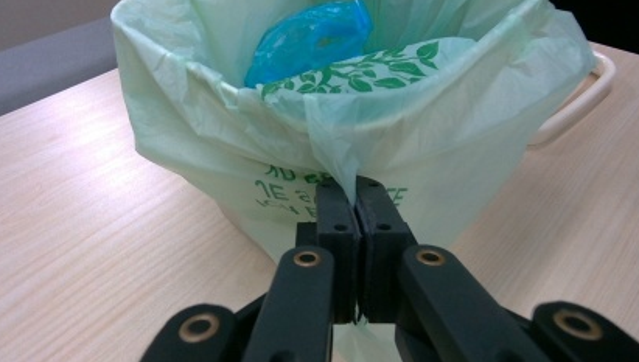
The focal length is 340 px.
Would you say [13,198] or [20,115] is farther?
[20,115]

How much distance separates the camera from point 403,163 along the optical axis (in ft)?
0.355

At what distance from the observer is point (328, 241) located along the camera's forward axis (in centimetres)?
7.8

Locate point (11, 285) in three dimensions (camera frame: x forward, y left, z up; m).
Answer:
(0.225, 0.205, -0.070)

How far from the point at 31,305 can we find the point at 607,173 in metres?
0.420

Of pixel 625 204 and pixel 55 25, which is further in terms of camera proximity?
pixel 55 25

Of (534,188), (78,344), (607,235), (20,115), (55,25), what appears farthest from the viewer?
(55,25)

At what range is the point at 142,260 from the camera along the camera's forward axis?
23.2 cm

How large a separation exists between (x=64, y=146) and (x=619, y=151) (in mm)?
487

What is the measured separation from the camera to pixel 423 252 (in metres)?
0.073

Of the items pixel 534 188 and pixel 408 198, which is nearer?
pixel 408 198

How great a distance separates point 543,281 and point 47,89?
6.761 ft

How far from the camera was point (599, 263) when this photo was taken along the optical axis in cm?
21.3

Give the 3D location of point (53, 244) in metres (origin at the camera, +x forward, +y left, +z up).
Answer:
(0.244, 0.193, -0.046)

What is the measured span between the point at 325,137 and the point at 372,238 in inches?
1.12

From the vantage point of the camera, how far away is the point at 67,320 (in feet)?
0.680

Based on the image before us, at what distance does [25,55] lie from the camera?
1.826 metres

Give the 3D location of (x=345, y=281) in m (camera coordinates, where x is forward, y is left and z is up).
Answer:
(0.080, -0.006, -0.024)

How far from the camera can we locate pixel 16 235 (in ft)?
0.824

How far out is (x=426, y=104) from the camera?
0.300 feet

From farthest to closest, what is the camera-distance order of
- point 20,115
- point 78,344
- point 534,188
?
point 20,115 → point 534,188 → point 78,344

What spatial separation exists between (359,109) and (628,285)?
0.227 m

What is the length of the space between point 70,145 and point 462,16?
34.5 cm
